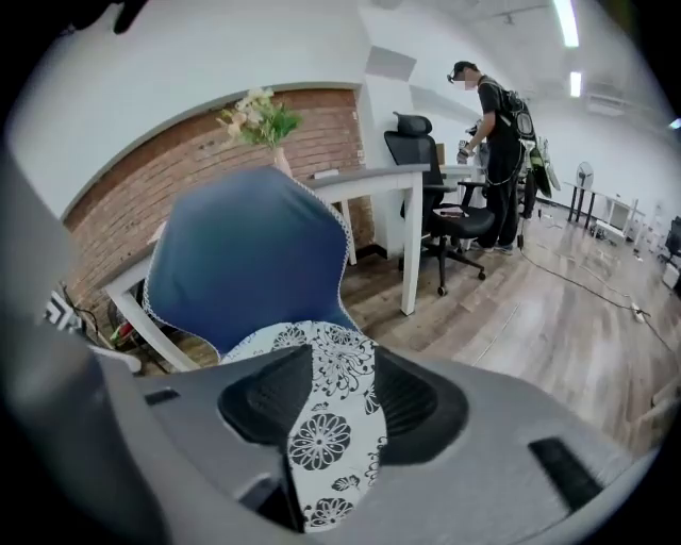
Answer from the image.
Input: how far is it point (367, 351) to point (418, 212)
(Unit: cm)
Output: Around 54.3 cm, point to point.
Input: what is distance of point (316, 168) to the camera
(Unit: cm)
Output: Roughly 107.0 cm from the viewpoint.
Input: Of the two, point (335, 217) and point (370, 374), which one is farther back?
Output: Point (335, 217), it's more distant.
Input: Point (367, 351) and point (242, 315): which is further from the camera?
Output: Point (242, 315) is further away.
Input: Can you tell how far point (418, 212) is from the camera? (Unit: cm)
Output: Somewhere near 57.8 cm.
Input: How distant is point (316, 168) from point (370, 374)? (Unit: cm)
Output: The distance is about 125.9 cm.
